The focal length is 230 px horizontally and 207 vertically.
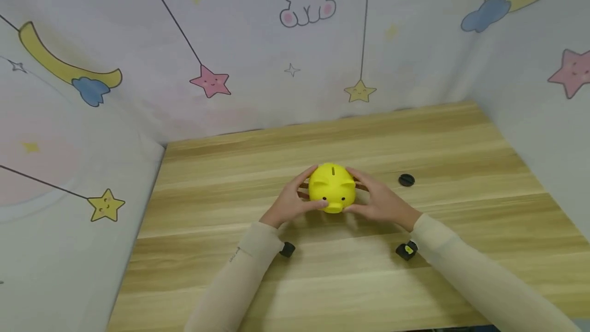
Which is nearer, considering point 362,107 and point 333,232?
point 333,232

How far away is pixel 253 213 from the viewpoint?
58.5cm

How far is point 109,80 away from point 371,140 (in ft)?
2.293

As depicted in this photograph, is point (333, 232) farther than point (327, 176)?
Yes

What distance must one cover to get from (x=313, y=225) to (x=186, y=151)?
0.487m

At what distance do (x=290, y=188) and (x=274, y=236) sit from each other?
10.9 cm

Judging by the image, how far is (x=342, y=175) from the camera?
0.455 metres

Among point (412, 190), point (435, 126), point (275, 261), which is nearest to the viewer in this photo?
point (275, 261)

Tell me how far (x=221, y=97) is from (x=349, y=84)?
1.172 ft

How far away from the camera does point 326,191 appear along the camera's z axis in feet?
1.453

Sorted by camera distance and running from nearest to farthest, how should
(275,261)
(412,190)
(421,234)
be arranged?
1. (421,234)
2. (275,261)
3. (412,190)

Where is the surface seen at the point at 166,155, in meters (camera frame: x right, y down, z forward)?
(-0.428, -0.037, 0.729)

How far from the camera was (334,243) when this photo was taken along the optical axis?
20.06 inches

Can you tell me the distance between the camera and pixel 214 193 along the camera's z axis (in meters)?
0.635

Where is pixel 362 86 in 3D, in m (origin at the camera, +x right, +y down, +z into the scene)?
(0.177, -0.245, 0.629)

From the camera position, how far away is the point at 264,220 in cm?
45.5

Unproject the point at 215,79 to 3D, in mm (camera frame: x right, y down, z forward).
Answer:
(-219, -250, 590)

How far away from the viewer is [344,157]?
62.6 centimetres

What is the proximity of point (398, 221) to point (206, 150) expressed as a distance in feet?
1.929

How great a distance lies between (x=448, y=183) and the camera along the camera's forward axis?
54.6 cm

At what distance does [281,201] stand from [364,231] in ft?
0.706

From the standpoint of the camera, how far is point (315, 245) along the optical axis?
1.671ft
